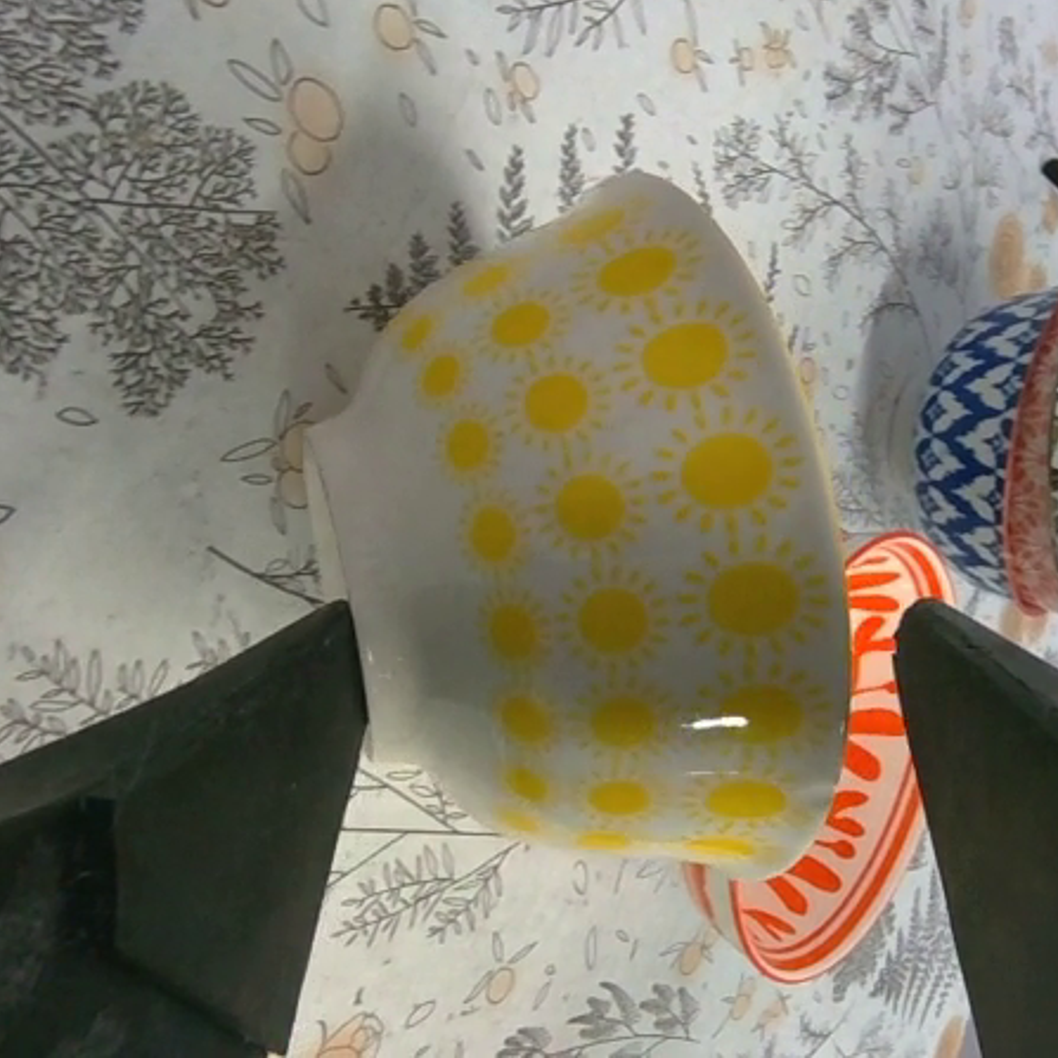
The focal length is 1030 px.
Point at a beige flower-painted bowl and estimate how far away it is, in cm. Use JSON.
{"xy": [564, 476], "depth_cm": 12.8}
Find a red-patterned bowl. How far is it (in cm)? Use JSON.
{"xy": [796, 917], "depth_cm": 27.2}
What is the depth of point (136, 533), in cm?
16.8
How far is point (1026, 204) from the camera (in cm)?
44.0
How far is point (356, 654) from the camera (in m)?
0.14
